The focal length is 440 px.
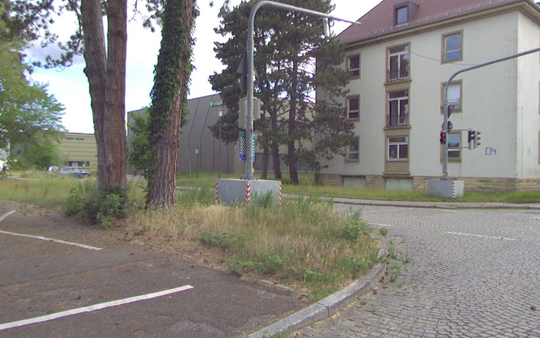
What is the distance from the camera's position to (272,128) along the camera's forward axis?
3303 centimetres

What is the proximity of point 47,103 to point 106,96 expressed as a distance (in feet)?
99.9

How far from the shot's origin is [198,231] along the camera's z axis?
8.11 meters

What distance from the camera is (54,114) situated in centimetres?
3597

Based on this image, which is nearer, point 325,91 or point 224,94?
point 224,94

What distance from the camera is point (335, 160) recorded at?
3976 cm

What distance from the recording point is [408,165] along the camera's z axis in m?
34.9

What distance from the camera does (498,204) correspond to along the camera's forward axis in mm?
20760

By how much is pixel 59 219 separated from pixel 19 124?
29991 mm

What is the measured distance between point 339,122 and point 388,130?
157 inches

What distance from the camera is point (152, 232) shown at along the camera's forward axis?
8.11 m

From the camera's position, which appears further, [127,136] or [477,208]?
[477,208]

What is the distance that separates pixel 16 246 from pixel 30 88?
31.3 meters

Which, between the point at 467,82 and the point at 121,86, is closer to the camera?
the point at 121,86

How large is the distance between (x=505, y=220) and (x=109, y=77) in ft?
38.2

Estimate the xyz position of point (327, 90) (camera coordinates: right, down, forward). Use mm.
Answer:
(5201, -6887, 40412)

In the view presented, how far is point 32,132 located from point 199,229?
3178 cm

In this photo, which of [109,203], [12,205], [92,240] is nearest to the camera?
[92,240]

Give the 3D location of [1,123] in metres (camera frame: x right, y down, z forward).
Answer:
(-22.32, -3.62, 34.54)

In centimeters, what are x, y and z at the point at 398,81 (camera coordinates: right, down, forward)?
(1014, -670, 3574)

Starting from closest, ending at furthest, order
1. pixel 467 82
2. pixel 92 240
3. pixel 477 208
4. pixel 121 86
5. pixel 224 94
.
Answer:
pixel 92 240
pixel 121 86
pixel 477 208
pixel 467 82
pixel 224 94

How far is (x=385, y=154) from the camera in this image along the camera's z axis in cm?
3634

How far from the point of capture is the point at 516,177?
29.7 m
